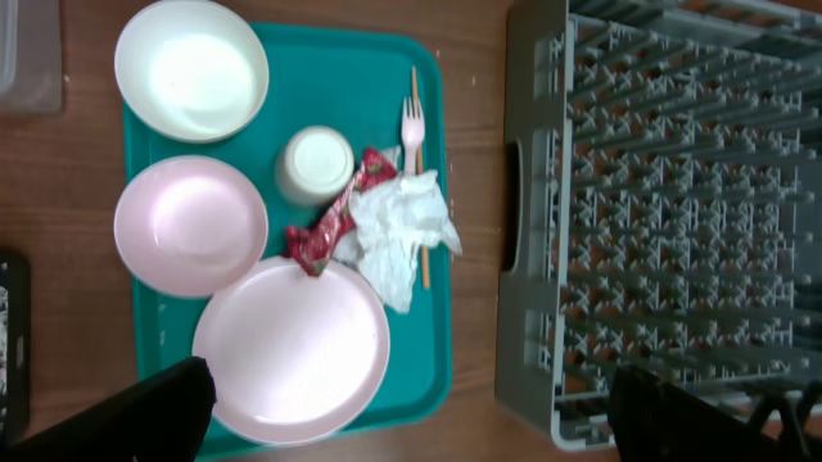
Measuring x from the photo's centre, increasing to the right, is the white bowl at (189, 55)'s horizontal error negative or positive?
negative

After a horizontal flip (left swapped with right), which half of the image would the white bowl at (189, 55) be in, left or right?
right

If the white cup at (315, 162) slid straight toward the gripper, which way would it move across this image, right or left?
right

